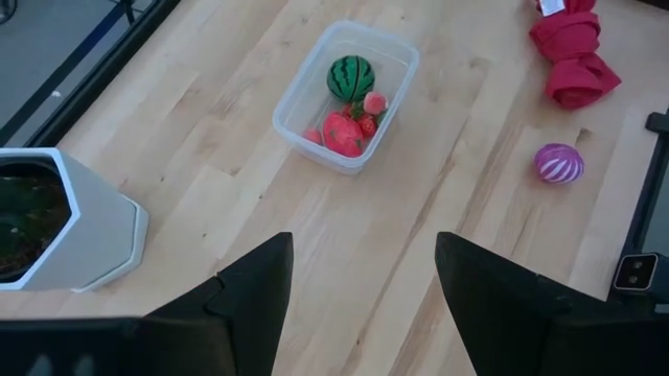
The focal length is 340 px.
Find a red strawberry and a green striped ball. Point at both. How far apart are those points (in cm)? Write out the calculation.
Red strawberry: pixel (342, 132), depth ≈ 40.6 cm
Green striped ball: pixel (351, 72), depth ≈ 41.9 cm
Difference across the image ≈ 7.7 cm
Depth difference = 41.9 - 40.6 = 1.3 cm
Total distance = sqrt(difference across the image^2 + depth difference^2) = sqrt(7.7^2 + 1.3^2) = 7.8 cm
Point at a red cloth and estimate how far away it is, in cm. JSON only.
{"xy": [566, 31], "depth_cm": 45.2}
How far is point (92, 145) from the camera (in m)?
0.467
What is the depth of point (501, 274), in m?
0.075
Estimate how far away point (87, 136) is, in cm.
47.2
